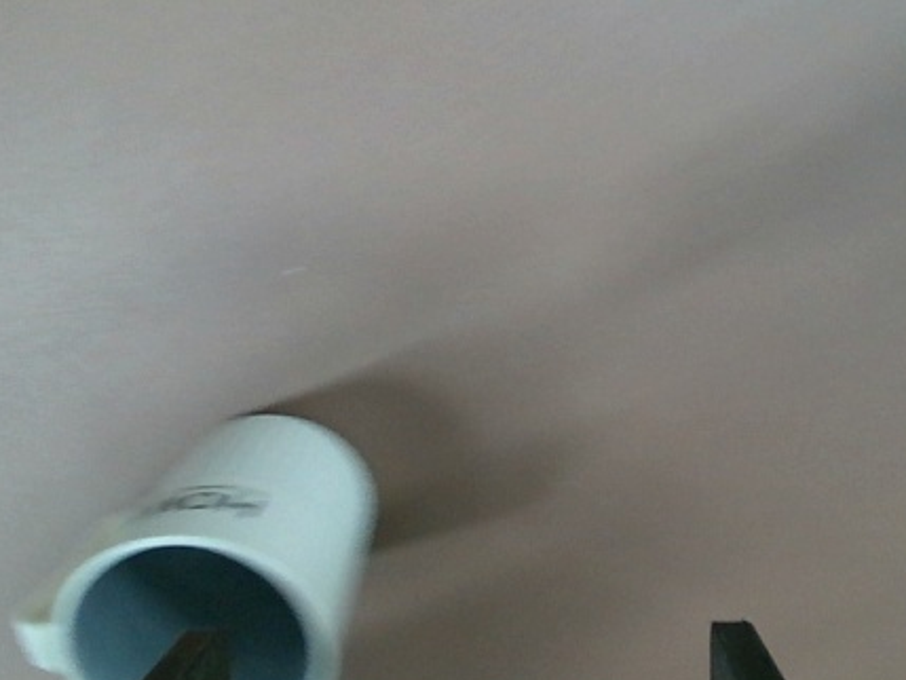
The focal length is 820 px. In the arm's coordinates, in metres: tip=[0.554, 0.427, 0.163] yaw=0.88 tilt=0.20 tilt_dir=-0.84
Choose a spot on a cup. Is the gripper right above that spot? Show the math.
Cup: pixel (243, 545)
Going straight down, the gripper lands at: (509, 361)
Gap right in the picture ≈ -0.063 m
Gap up in the picture ≈ -0.008 m
Picture right, in the arm's axes = (cos(yaw), sin(yaw)) = (cos(0.88), sin(0.88)) = (0.637, 0.771)
Picture up, in the arm's axes = (-sin(yaw), cos(yaw)) = (-0.771, 0.637)
Move = gap right × picture right + gap up × picture up = -0.063 × (0.637, 0.771) + (-0.008) × (-0.771, 0.637) = (-0.034, -0.054) m
Target = tip + move = (0.554, 0.427) + (-0.034, -0.054) = (0.520, 0.373) m
Distance to move = √((-0.034)² + (-0.054)²) = 0.064 m
Lined up (within 0.02 m)? 0.064 ≥ 0.02, so no
